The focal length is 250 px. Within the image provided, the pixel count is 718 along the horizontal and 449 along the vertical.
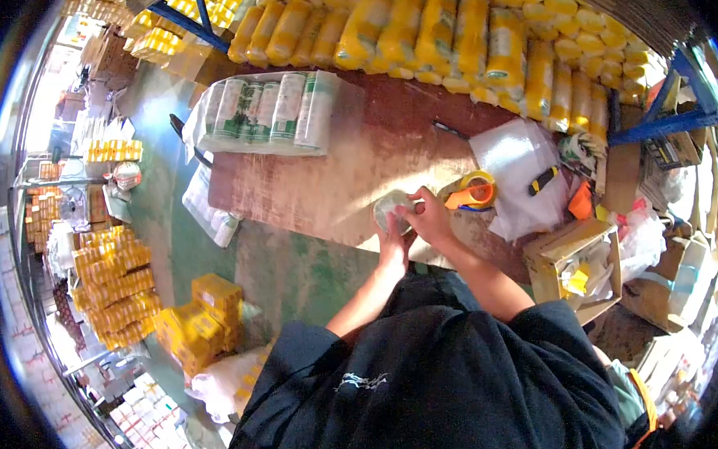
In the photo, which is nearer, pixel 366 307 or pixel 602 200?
pixel 366 307

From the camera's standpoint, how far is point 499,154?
26.48 inches

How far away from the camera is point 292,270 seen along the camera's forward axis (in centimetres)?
186.3

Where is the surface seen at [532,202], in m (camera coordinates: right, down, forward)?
(0.560, -0.069, 0.666)

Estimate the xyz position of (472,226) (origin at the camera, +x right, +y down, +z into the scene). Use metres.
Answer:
(0.358, 0.008, 0.738)

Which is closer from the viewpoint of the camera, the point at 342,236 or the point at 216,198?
the point at 342,236

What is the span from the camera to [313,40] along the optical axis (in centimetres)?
67.3

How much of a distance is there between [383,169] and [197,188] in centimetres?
136.8

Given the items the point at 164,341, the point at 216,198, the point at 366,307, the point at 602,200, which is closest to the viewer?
the point at 366,307

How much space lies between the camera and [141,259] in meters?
2.030

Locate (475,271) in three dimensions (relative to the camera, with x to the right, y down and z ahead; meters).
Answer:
(0.214, 0.088, 0.421)

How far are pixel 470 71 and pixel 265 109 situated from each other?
660 millimetres

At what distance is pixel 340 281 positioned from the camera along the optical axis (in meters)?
1.651

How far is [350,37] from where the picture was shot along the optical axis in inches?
20.15

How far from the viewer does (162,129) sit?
1.879 m

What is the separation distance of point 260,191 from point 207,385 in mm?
1441

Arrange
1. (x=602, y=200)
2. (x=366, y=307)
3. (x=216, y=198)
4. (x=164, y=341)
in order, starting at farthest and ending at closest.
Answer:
1. (x=164, y=341)
2. (x=216, y=198)
3. (x=602, y=200)
4. (x=366, y=307)

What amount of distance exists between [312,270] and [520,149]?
5.063 feet

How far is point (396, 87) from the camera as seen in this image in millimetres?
746

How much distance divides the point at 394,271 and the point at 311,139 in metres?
0.427

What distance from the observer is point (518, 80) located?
479mm

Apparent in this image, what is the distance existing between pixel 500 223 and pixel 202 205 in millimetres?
1672
